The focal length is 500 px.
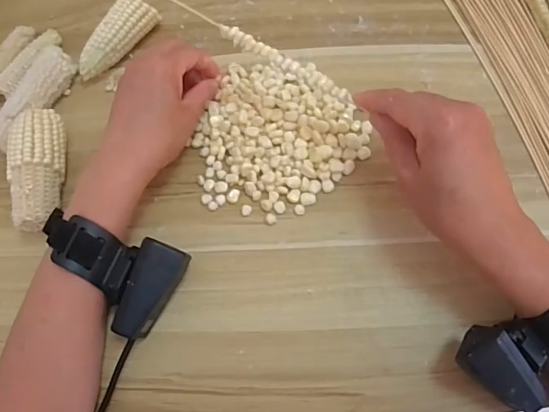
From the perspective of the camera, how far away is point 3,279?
0.379m

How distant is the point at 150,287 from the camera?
33.0cm

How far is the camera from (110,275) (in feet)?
1.068

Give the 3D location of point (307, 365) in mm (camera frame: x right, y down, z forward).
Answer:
(23, 108, 328)

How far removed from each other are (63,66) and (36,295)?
21.3 cm

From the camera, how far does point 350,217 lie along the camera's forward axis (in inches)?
14.19

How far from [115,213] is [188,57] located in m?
0.128

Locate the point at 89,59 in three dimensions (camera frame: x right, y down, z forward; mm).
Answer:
(-162, -129, 405)

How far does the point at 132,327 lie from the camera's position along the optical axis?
12.90 inches

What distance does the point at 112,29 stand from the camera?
403 mm

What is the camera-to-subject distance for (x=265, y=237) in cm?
36.2

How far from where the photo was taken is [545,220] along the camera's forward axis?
341mm

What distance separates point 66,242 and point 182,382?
0.126 meters

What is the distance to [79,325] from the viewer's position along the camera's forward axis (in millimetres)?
308

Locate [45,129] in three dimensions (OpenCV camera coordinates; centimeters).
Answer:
(-18.5, -6.3, 37.3)
